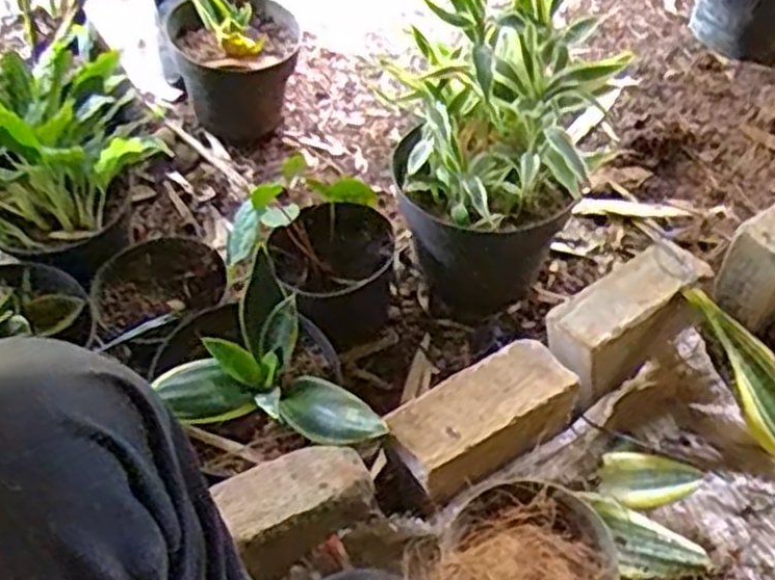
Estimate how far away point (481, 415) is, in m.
0.78
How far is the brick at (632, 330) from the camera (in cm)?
89.6
